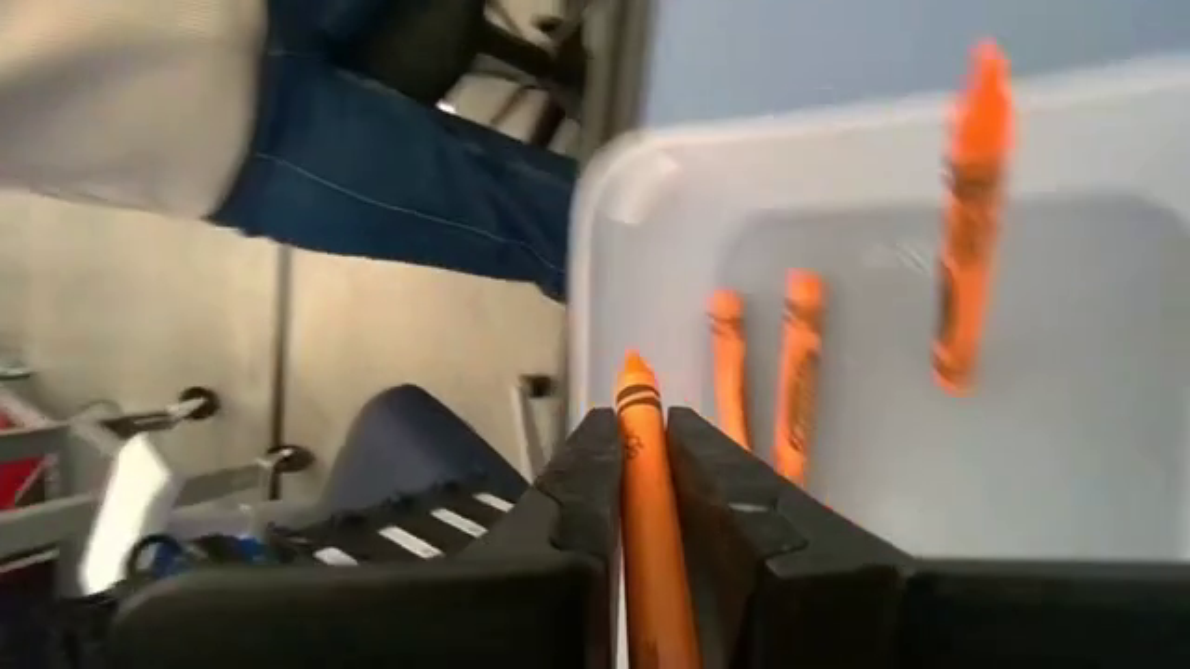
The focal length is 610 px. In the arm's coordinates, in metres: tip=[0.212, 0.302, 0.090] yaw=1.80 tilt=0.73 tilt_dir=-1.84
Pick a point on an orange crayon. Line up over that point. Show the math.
Orange crayon: pixel (640, 502)
Spot straight below the gripper: (797, 391)
Gap right in the image ≈ 0.012 m (measured parallel to the ground, though from here the point appears left of the landing spot)
Gap up in the image ≈ -0.005 m
Image right, in the arm's axes = (cos(yaw), sin(yaw)) = (cos(1.80), sin(1.80)) = (-0.227, 0.974)
Image up, in the arm's axes = (-sin(yaw), cos(yaw)) = (-0.974, -0.227)
Move = gap right × image right + gap up × image up = 0.012 × (-0.227, 0.974) + (-0.005) × (-0.974, -0.227) = (0.002, 0.013) m
New position = tip + move = (0.212, 0.302) + (0.002, 0.013) = (0.214, 0.315) m
Length of the move = √(0.002² + 0.013²) = 0.013 m
Lined up already (within 0.02 m)? 0.013 < 0.02, so yes
